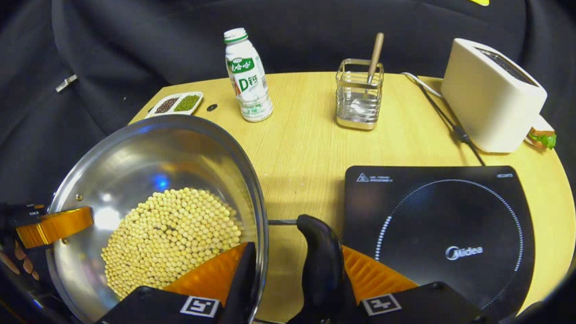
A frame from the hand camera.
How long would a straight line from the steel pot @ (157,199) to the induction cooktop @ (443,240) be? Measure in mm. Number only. 316
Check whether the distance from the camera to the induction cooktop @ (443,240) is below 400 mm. yes
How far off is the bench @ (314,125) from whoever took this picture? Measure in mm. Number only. 402
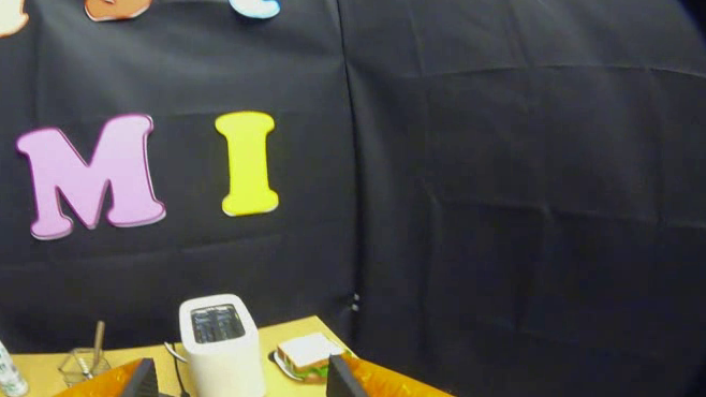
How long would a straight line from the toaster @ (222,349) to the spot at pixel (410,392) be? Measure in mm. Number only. 429
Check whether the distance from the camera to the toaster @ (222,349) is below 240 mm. no
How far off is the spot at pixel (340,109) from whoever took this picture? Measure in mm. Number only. 1079
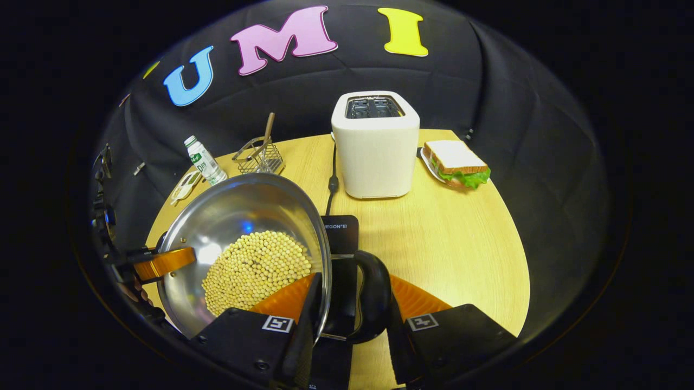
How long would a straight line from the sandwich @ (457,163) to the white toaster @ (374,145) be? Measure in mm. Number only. 171
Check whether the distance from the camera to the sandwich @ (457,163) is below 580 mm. yes
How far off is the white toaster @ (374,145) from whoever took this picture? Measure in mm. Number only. 211
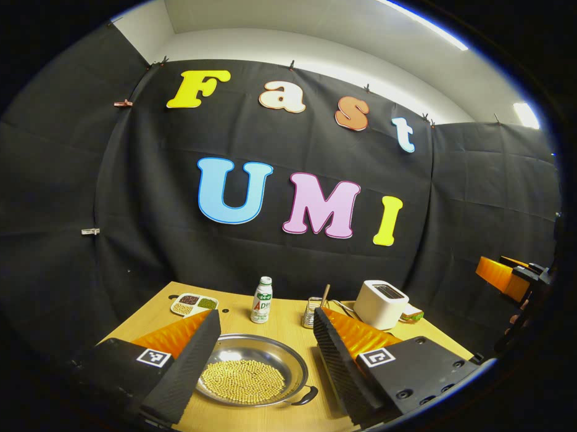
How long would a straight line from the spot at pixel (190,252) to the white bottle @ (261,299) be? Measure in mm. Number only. 429
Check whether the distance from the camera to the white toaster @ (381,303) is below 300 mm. no
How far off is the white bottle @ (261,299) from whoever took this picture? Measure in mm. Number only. 593
